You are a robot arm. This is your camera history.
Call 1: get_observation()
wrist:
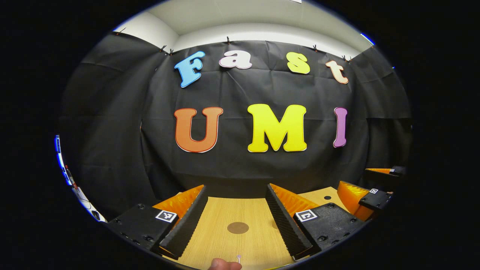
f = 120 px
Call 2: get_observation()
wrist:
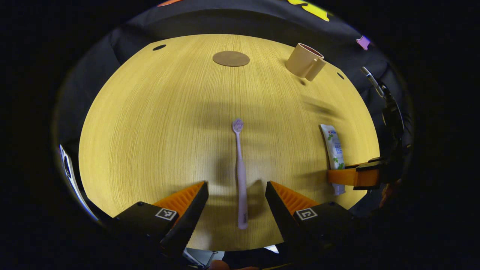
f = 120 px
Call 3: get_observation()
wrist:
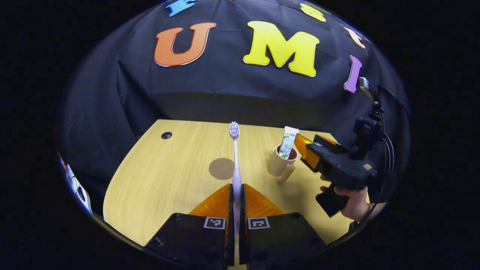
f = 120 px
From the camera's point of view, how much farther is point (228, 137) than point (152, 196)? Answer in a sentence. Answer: Compared with point (152, 196), point (228, 137) is farther from the lens by 0.278 m.
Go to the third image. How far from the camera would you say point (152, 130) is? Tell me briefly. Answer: Point (152, 130) appears at a camera distance of 0.518 m.
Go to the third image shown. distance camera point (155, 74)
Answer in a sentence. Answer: The distance between the camera and point (155, 74) comes out to 0.389 m.
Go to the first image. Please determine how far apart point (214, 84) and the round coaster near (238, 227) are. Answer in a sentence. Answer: The 3D distance between point (214, 84) and the round coaster near (238, 227) comes to 0.835 m.
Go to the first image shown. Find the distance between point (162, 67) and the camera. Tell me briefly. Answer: Point (162, 67) sits 0.622 m from the camera.
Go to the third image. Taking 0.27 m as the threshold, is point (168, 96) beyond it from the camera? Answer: Yes
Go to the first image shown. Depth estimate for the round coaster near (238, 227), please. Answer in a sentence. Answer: From the lens, the round coaster near (238, 227) is about 0.350 m away.
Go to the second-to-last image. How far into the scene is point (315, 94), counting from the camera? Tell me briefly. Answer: Point (315, 94) is at a depth of 0.226 m.
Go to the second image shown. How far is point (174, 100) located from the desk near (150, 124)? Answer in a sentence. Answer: The direct distance between point (174, 100) and the desk near (150, 124) works out to 0.056 m.
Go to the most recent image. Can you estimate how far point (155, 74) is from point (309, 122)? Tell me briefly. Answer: The 3D distance between point (309, 122) and point (155, 74) comes to 0.872 m.
